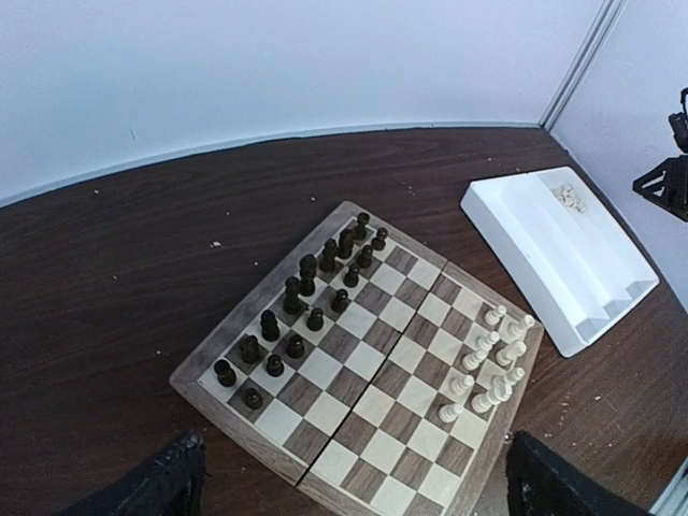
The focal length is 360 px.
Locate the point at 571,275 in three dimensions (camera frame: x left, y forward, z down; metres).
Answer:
(-0.316, 0.463, 0.011)

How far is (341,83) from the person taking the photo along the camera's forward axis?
51.4cm

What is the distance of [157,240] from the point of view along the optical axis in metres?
0.385

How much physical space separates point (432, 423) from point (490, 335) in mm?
103

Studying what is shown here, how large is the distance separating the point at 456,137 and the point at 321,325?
1.517 feet

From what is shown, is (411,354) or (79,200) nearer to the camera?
(411,354)

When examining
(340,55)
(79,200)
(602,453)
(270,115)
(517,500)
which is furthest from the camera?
(270,115)

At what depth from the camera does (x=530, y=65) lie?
60.4 cm

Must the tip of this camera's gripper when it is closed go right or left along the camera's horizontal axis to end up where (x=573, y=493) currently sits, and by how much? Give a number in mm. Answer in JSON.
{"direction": "right", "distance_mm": 46}

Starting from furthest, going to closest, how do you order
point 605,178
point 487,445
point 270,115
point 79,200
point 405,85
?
1. point 605,178
2. point 405,85
3. point 270,115
4. point 79,200
5. point 487,445

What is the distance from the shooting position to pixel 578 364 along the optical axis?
38.9 centimetres

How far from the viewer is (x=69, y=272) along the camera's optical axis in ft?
1.105

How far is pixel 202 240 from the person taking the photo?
39.7 centimetres

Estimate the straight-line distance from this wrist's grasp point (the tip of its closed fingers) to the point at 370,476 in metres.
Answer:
0.211

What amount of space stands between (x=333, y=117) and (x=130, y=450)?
0.544m

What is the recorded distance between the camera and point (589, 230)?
0.540m

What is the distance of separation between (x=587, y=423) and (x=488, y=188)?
0.350 m

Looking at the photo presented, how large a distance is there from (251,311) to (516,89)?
688 mm

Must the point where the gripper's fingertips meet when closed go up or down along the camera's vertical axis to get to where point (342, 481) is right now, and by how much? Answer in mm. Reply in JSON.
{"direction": "down", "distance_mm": 120}

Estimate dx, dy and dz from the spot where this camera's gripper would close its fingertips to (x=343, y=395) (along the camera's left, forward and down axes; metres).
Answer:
(0.010, 0.211, 0.058)

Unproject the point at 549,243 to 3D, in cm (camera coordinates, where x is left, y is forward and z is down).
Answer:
(-29.8, 49.6, -3.8)

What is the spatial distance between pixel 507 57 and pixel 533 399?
1.968ft

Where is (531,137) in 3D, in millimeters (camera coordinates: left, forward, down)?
(-388, 692, -287)

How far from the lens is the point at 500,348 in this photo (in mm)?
358

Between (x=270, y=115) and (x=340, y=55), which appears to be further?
(x=270, y=115)

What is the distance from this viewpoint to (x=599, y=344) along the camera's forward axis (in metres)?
0.414

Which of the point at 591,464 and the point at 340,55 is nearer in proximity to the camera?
the point at 591,464
